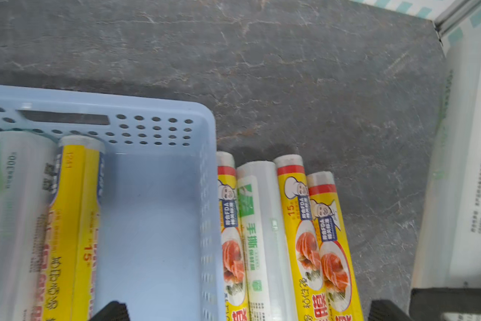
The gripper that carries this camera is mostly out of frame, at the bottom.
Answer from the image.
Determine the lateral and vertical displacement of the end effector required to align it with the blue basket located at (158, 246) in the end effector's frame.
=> The gripper should go 90 millimeters to the left and 91 millimeters down.
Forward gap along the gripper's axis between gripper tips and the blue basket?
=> Something like 139 millimeters.
